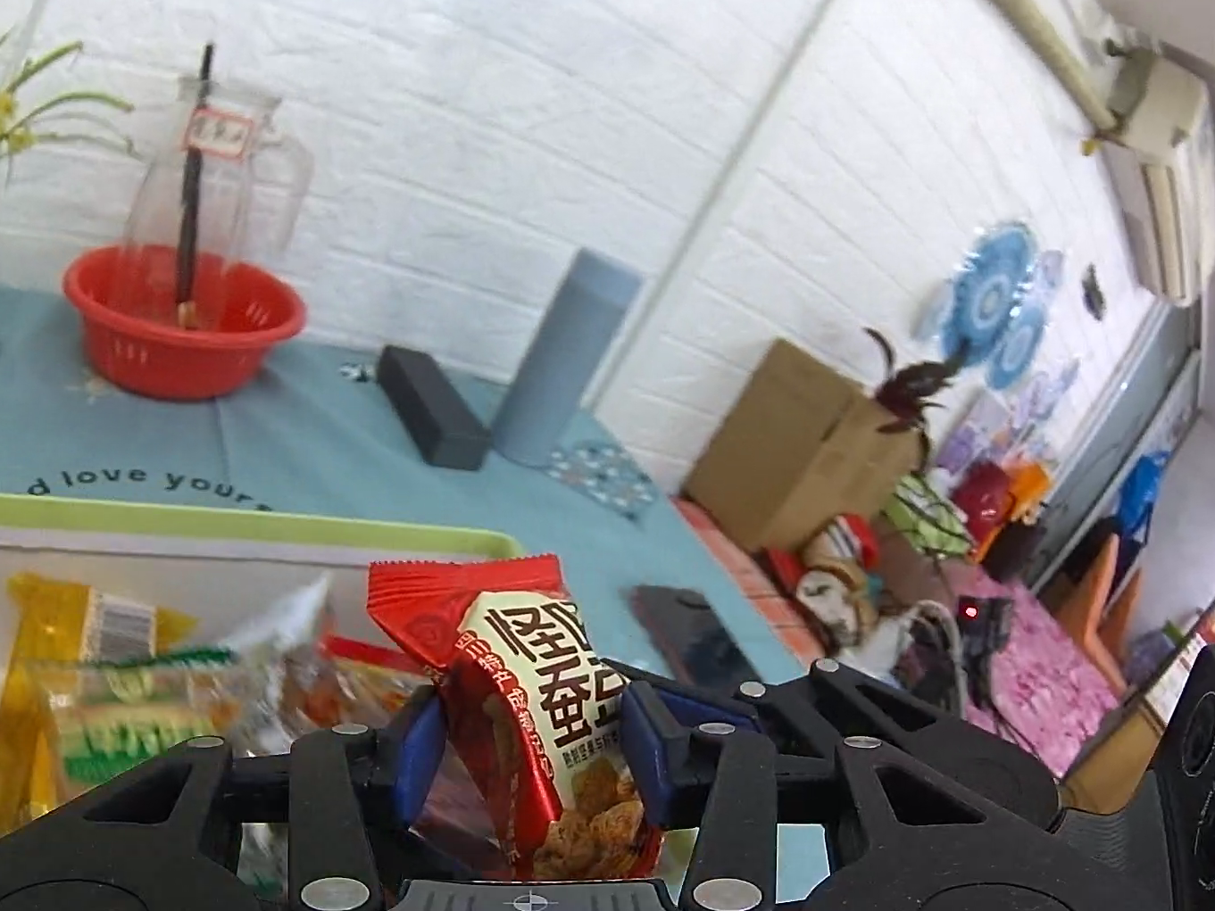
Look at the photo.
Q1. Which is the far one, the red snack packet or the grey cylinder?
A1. Probably the grey cylinder.

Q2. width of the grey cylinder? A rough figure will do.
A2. 6 centimetres

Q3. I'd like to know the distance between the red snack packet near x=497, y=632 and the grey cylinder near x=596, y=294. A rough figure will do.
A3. I'd say 41 centimetres.

